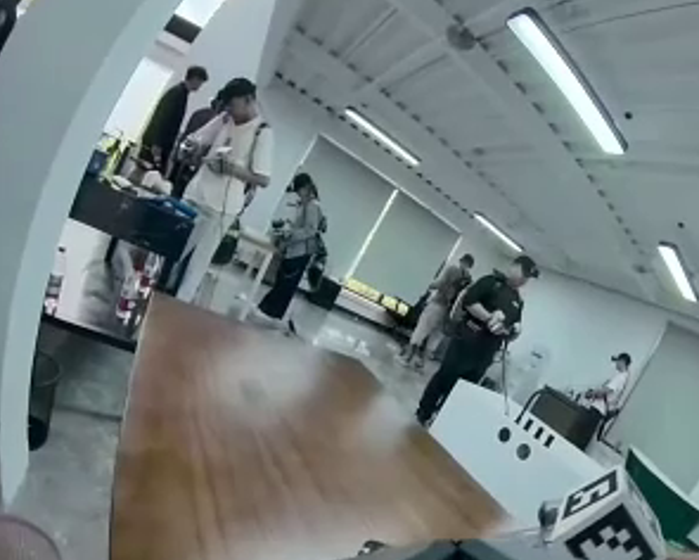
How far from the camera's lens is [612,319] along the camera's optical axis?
377.9 cm

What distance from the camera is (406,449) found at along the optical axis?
0.624 meters

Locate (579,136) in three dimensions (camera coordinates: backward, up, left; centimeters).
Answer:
(-266.1, 134.1, -188.8)

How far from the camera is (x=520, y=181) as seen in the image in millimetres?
4071

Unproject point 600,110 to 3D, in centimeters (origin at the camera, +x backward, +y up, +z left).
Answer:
(-181.8, 113.3, -145.6)

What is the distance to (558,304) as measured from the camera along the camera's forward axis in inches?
173.87

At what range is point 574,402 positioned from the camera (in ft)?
12.220

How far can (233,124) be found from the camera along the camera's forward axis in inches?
89.64

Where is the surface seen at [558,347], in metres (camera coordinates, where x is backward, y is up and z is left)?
(-4.169, -0.842, -2.765)

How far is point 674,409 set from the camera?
115.82 inches

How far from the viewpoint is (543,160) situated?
3346mm

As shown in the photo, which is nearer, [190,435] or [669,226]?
[190,435]

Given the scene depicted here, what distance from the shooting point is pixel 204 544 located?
0.261m

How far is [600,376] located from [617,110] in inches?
124.18

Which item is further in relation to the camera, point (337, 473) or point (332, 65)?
point (332, 65)

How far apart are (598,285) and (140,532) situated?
5230mm

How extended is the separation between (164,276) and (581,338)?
460.1 cm

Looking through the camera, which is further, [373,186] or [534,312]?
[373,186]

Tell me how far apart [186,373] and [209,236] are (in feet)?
6.006

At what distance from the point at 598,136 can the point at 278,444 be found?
261.7 centimetres

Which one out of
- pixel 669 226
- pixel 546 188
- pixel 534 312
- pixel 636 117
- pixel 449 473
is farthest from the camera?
pixel 534 312

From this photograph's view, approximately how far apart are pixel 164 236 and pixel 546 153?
10.079 feet

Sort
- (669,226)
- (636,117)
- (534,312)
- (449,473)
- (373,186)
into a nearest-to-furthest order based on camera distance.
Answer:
(449,473) → (636,117) → (669,226) → (534,312) → (373,186)
